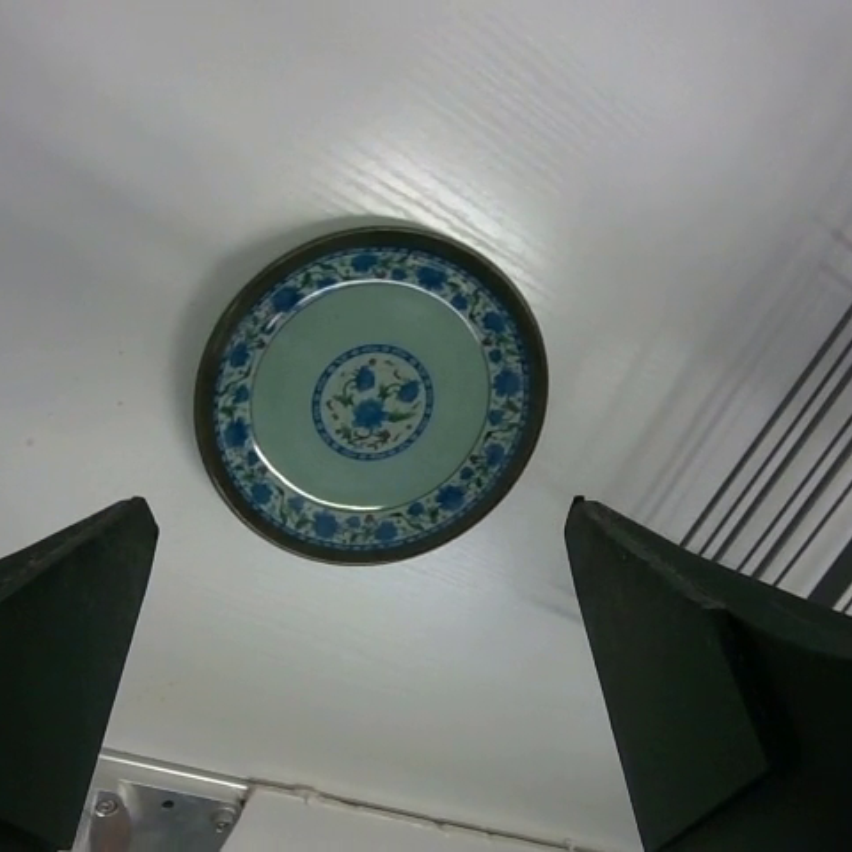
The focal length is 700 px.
how much distance between gripper fingers and the small teal patterned plate near (x=371, y=380)
(a) 15.4 centimetres (b) 4.6 centimetres (c) 28.1 centimetres (d) 8.5 centimetres

(a) 15.4 centimetres

Is the dish rack near (x=833, y=501) positioned to the left or right of the gripper in this frame?
(a) right (b) left

(a) right

how far do the fingers have to go forward to get to the dish rack near (x=833, y=501)
(a) 1.5 centimetres (b) 6.4 centimetres (c) 13.4 centimetres (d) 3.1 centimetres

(c) 13.4 centimetres

